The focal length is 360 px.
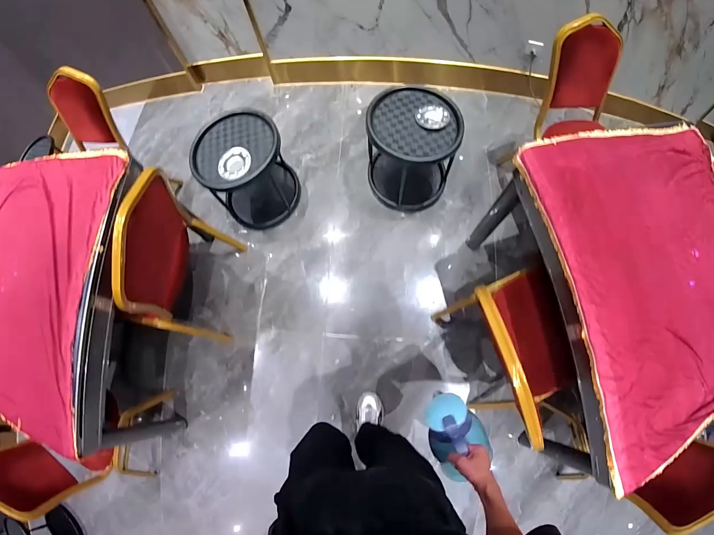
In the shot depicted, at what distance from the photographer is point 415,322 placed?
1448 mm

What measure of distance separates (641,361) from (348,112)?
1647 mm

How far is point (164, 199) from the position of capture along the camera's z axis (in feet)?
2.865

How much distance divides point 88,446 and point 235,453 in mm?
694

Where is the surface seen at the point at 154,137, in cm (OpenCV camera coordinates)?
(-116.6, -74.9, 171.9)

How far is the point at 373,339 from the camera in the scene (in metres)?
1.440

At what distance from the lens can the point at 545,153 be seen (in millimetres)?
818

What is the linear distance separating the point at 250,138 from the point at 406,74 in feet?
3.541

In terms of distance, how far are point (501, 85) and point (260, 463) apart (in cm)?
218.5

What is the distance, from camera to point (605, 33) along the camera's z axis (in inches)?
31.49

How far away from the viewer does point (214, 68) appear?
1732mm

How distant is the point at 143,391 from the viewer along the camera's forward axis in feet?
4.321

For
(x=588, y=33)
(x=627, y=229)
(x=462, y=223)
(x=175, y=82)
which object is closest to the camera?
(x=627, y=229)

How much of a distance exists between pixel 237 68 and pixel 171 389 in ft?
5.746

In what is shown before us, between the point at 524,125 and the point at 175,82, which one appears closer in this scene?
the point at 524,125

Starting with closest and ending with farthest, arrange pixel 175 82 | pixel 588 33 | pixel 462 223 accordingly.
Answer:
1. pixel 588 33
2. pixel 462 223
3. pixel 175 82

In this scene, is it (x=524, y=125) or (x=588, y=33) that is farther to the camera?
(x=524, y=125)

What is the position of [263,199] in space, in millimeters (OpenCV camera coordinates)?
(-427, -313, 1575)

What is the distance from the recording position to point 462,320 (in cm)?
145.2

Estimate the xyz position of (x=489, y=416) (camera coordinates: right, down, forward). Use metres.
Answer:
(0.560, 0.623, 1.322)

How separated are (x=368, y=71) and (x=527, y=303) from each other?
150.6 centimetres

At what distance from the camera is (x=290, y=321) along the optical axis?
4.794ft

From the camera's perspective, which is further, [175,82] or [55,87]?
[175,82]
